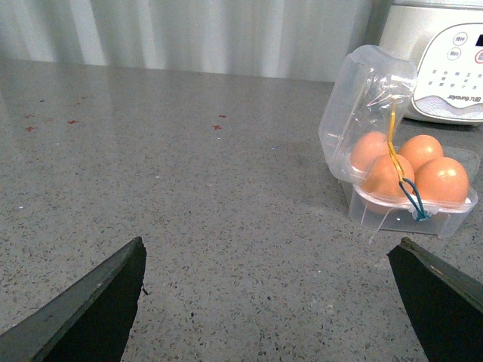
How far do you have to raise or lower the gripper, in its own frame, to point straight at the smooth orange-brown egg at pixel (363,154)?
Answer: down by 0.027 meters
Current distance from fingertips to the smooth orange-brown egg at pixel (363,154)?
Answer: 0.163 meters
